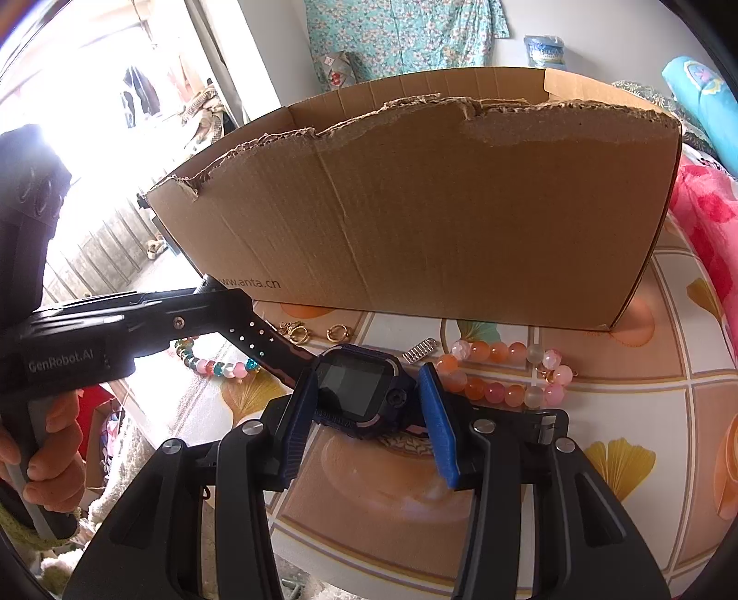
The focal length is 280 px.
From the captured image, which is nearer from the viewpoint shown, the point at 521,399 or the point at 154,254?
the point at 521,399

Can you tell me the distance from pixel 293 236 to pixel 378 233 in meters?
0.046

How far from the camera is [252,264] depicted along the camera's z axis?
6.73 inches

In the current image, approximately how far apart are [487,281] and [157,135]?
2.866 m

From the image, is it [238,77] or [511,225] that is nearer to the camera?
[511,225]

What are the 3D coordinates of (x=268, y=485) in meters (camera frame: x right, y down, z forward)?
(-0.027, 0.049, 0.062)

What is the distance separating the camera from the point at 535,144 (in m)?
0.066

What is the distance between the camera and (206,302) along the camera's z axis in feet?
0.354

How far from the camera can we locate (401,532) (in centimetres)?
8.6

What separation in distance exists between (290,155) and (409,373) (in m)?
0.110

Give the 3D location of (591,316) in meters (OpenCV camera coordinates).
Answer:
(0.113, 0.006, 0.109)

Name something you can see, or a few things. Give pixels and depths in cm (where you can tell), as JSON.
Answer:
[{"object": "dark smartwatch", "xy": [357, 386], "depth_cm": 12.3}, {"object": "pink-orange bead bracelet", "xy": [502, 369]}, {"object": "metal spring", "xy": [419, 352], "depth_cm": 14.3}]

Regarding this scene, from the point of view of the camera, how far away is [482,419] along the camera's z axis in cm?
7.7

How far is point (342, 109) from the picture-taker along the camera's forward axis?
0.270m

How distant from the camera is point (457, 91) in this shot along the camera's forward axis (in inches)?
8.35

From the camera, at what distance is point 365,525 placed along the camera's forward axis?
3.62 inches

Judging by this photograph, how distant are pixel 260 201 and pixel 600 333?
188 mm

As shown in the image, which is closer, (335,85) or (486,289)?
(486,289)
